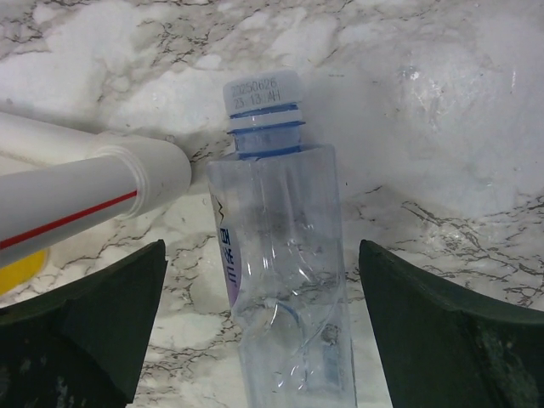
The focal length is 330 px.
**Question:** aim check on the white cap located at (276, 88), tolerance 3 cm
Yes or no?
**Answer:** No.

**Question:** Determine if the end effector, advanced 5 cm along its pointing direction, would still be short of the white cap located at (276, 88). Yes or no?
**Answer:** No.

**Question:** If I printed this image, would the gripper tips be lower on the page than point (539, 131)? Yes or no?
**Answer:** Yes.

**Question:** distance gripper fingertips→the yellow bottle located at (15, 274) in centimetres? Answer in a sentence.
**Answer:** The gap is 17.1 cm.

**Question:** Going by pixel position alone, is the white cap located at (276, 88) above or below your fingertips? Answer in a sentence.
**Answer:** In the picture, the white cap located at (276, 88) is above the fingertips.

